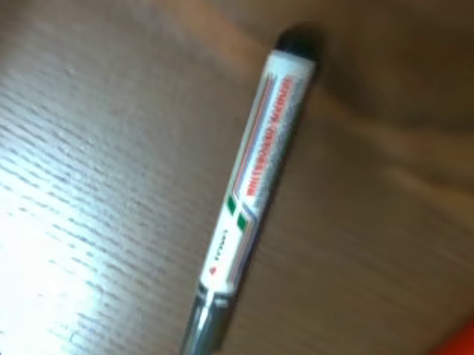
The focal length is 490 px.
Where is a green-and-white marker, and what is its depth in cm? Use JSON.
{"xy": [292, 60], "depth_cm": 16.5}
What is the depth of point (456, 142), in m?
0.19
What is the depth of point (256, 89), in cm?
18.3
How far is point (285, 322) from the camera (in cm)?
20.9
